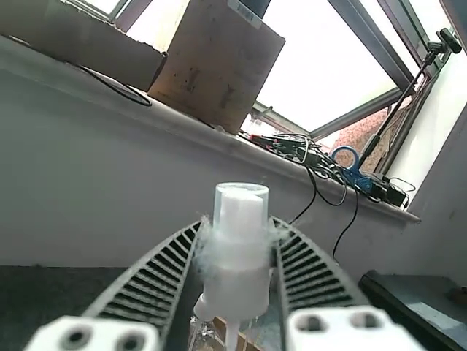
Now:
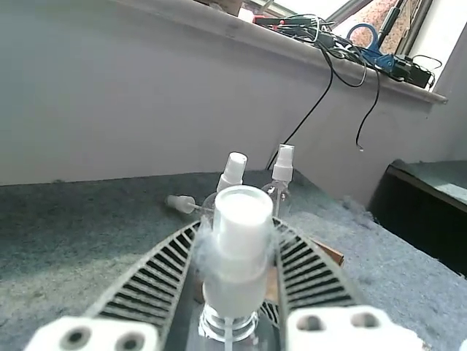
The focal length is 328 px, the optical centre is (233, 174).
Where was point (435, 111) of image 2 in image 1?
[410, 229]
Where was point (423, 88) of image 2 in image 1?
[398, 206]
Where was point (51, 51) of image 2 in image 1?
[66, 152]
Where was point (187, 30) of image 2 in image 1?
[192, 144]
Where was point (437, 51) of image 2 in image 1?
[411, 176]
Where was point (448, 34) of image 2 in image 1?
[423, 162]
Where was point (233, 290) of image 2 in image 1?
moved
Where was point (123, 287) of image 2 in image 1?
on the gripper
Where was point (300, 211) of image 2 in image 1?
[273, 323]
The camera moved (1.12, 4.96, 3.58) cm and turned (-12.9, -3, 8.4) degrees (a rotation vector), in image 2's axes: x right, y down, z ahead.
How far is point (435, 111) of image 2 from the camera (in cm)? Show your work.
Match in image 1: (410, 229)
Lens distortion: small
Without the rotation = (410, 229) rotated by (12.9, 3, -8.4) degrees = (433, 127)
Shift in y = 127 − 111 = 16 px
Pixels from centre = 127 − 174 = -47 px
Depth = (focal length × move down − pixels from centre × move ahead) / shift = (328 × 4.96 − (-47) × 3.58) / 16 = (1626.88 − (-168.26)) / 16 = 1795.14 / 16 = 112.2 cm
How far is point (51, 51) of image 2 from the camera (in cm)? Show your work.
Match in image 1: (66, 152)
Lens distortion: small
Without the rotation = (66, 152) rotated by (12.9, 3, -8.4) degrees = (75, 101)
Shift in y = 101 − 51 = 50 px
Pixels from centre = 101 − 174 = -73 px
Depth = (focal length × move down − pixels from centre × move ahead) / shift = (328 × 4.96 − (-73) × 3.58) / 50 = (1626.88 − (-261.34)) / 50 = 1888.22 / 50 = 37.8 cm
